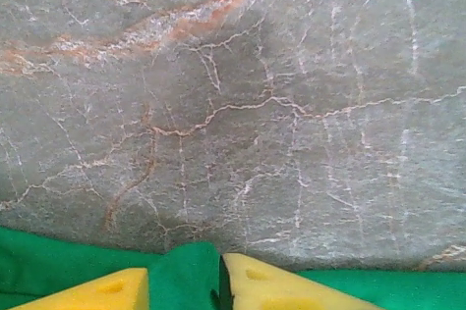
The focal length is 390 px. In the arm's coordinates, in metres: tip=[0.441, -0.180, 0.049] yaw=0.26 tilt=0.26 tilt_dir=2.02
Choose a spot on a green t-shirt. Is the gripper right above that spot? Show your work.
Green t-shirt: at (16, 288)
Going straight down, the gripper lands at: (188, 219)
Error right in the image ≈ -0.057 m
Error up in the image ≈ -0.022 m
Image right, in the arm's axes = (cos(yaw), sin(yaw)) = (cos(0.26), sin(0.26)) = (0.966, 0.257)
Image up, in the arm's axes = (-sin(yaw), cos(yaw)) = (-0.257, 0.966)
Move = error right × image right + error up × image up = -0.057 × (0.966, 0.257) + (-0.022) × (-0.257, 0.966) = (-0.049, -0.036) m
New position = tip + move = (0.441, -0.180) + (-0.049, -0.036) = (0.392, -0.216) m
Length of the move = √((-0.049)² + (-0.036)²) = 0.061 m
Lined up (within 0.02 m)? 0.061 ≥ 0.02, so no
